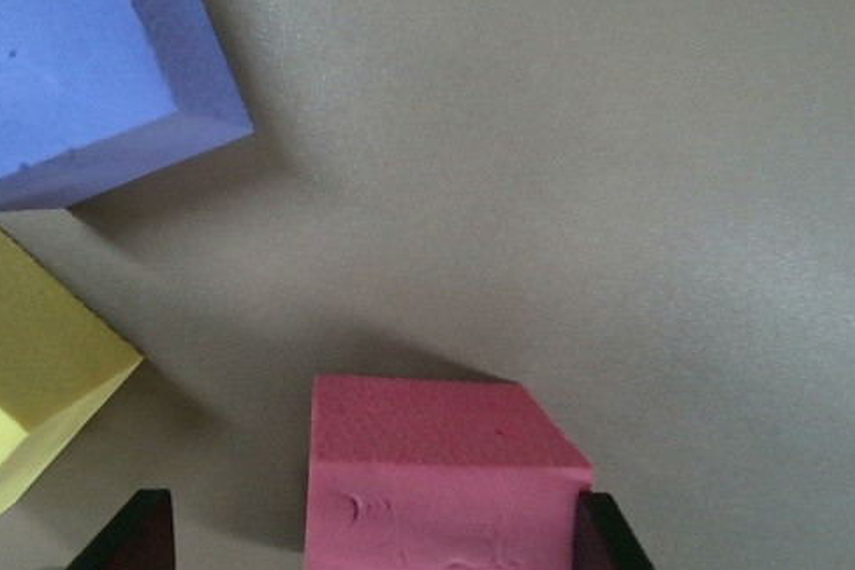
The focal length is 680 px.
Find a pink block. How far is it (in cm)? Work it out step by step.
Position in the image: (447, 484)
Endpoints: (308, 530), (570, 544)
Size in pixels = sqrt((570 - 308)^2 + (544 - 530)^2) = 262 px
True size: about 5.5 cm
Distance from the camera = focal length * true size / size in pixels = 680 * 5.5 / 262 = 14.3 cm
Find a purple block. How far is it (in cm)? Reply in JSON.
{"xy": [36, 64], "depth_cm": 12.8}
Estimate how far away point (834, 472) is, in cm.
20.3
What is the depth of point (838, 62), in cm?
18.6
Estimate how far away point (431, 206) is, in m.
0.191
